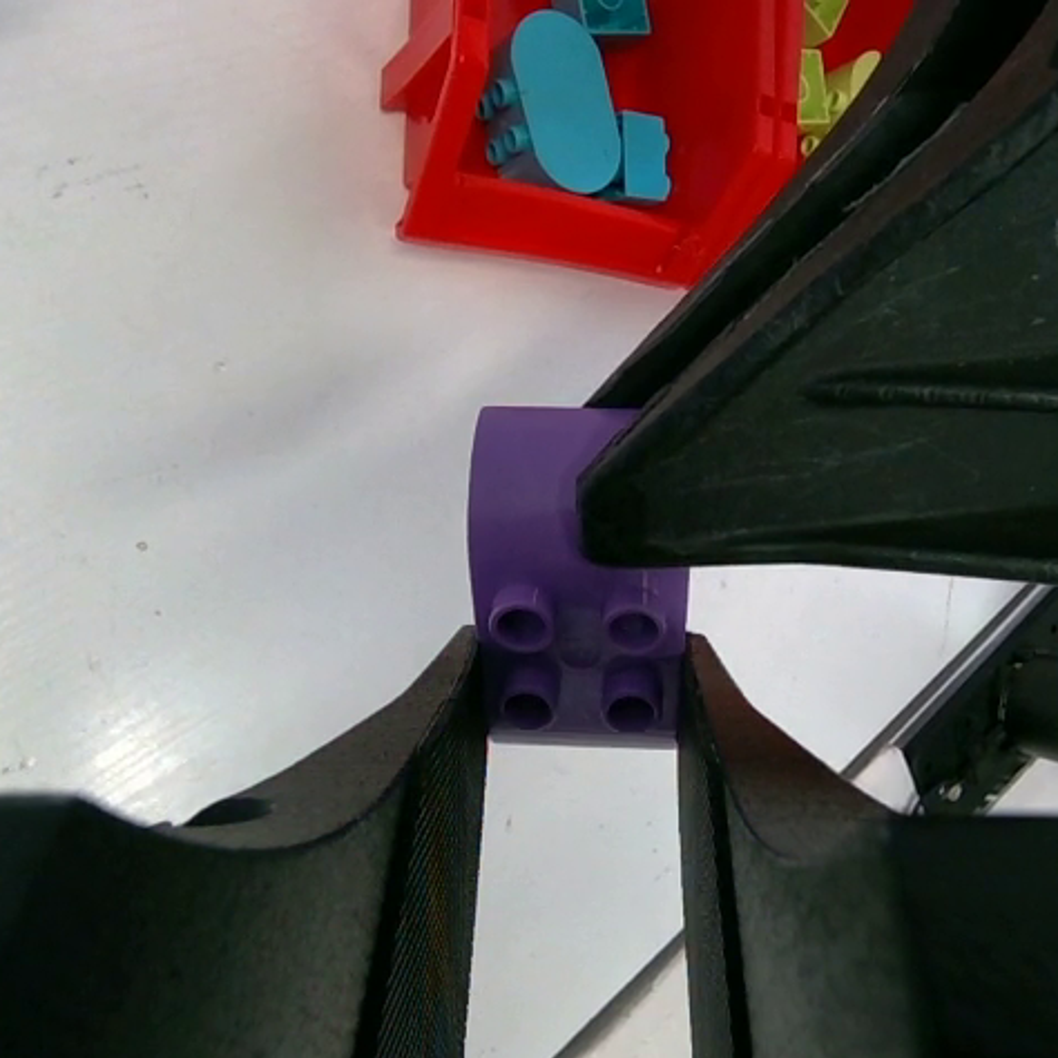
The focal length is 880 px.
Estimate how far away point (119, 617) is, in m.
0.28
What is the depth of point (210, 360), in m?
0.29
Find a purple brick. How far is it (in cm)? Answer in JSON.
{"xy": [530, 536], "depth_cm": 12.5}
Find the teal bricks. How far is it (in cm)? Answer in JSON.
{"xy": [561, 90], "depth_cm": 31.1}
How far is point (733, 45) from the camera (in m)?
0.32
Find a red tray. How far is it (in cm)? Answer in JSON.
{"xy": [550, 224], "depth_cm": 31.2}
